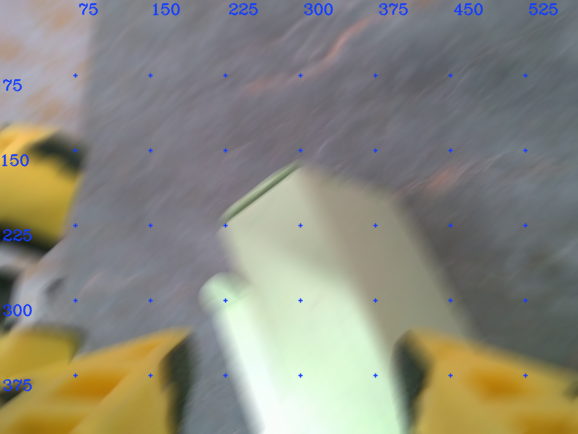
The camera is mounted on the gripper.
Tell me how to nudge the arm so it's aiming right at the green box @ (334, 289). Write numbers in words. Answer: Right by thirteen millimetres, then up by three millimetres
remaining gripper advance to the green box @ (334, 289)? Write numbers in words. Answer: Twenty millimetres
